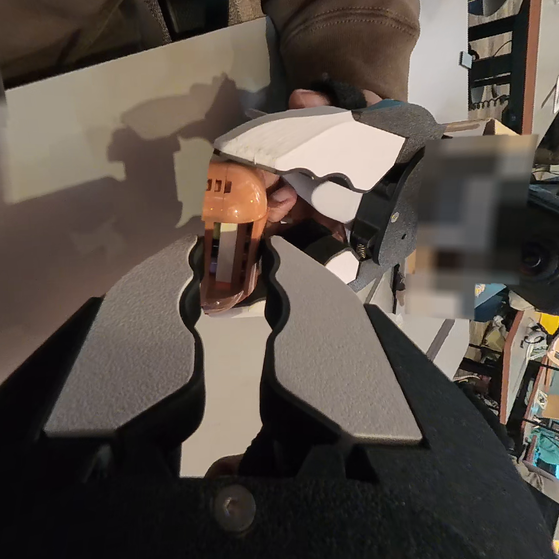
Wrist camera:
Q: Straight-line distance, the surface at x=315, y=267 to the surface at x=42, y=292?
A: Estimated: 0.150 metres.
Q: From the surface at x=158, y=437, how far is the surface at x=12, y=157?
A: 0.160 metres
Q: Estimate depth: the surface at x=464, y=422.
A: Roughly 0.073 metres from the viewpoint.
